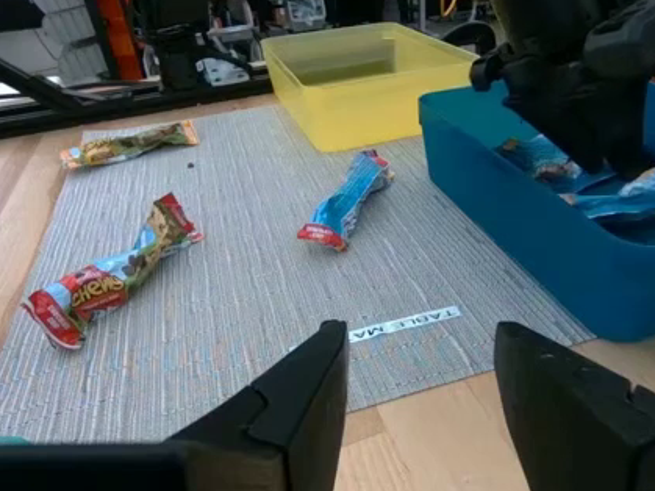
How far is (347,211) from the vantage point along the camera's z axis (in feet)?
1.195

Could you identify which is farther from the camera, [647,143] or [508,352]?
[647,143]

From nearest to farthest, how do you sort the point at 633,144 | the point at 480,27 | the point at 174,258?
the point at 633,144 < the point at 174,258 < the point at 480,27

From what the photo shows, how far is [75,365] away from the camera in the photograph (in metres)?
0.293

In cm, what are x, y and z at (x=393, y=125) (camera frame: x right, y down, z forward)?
(6.7, -11.9, 50.7)

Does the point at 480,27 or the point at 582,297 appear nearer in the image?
the point at 582,297

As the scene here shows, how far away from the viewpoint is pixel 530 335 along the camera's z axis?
0.302 feet

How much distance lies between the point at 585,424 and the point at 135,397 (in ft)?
0.801

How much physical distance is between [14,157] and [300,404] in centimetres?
63.6

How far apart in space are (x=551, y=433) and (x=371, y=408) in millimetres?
170

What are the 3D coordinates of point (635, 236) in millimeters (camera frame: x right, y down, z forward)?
(210, -6, 328)

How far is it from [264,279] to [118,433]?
0.421 ft

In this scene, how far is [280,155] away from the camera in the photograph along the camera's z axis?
51.4cm

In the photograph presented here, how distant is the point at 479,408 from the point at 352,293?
11.1cm

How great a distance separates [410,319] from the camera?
0.945 feet

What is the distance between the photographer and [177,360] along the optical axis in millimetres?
284

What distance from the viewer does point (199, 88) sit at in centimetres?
68.4

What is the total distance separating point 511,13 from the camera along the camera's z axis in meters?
0.275

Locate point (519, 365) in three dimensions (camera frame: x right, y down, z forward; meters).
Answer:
(0.035, 0.022, 0.088)

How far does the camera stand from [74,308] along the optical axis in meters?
0.303

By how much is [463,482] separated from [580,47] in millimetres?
231

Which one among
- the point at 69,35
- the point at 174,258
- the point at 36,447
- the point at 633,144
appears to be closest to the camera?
the point at 36,447

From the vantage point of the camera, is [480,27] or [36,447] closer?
[36,447]
